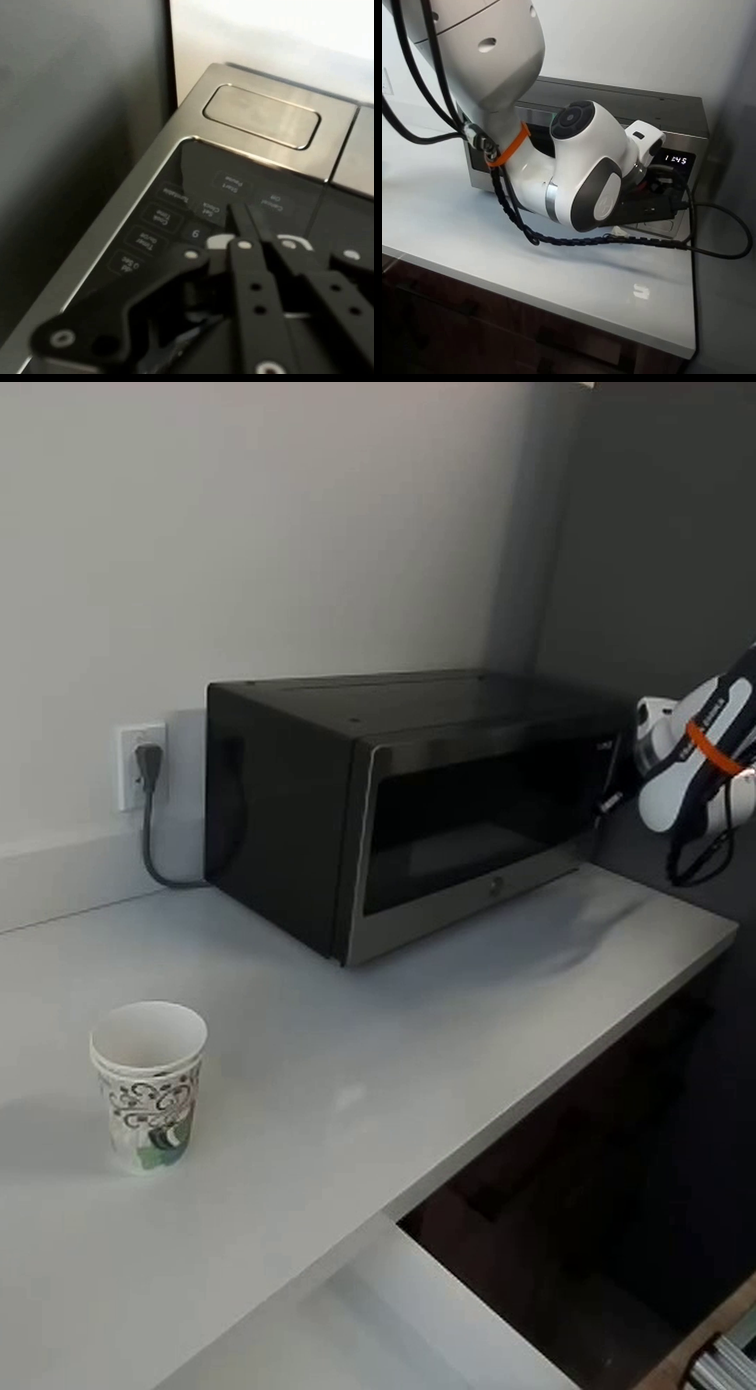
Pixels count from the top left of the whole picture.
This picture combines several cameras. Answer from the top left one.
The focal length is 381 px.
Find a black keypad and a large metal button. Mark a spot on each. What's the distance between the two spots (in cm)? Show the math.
Black keypad: at (197, 172), depth ≈ 20.7 cm
Large metal button: at (262, 116), depth ≈ 22.4 cm
Gap in the image plane ≈ 5.2 cm
Depth gap = 22.4 − 20.7 = 1.7 cm
Straight-line distance = √(gap in the image plane² + depth gap²) = √(5.2² + 1.7²) = 5.5 cm
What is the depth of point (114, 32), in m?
0.24
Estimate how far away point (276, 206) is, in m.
0.19
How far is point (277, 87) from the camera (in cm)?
23.6
